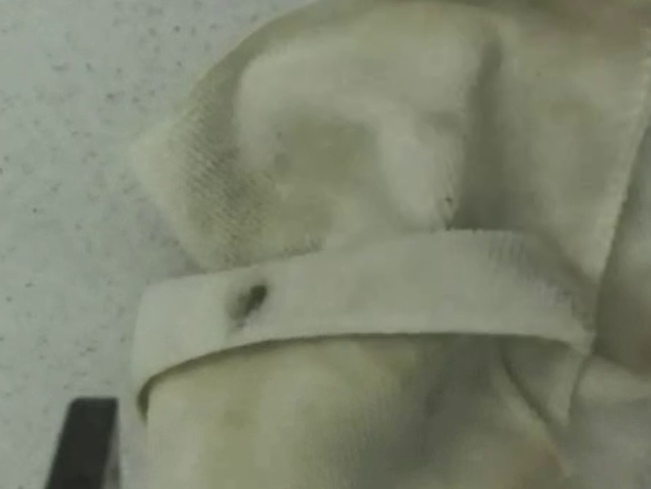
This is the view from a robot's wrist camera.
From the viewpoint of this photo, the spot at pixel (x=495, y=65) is 28.2 cm away.
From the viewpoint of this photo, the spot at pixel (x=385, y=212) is 29.2 cm away.
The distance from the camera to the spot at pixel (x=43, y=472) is 33.4 cm.
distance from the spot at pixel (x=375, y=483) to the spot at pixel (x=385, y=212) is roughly 7.3 cm
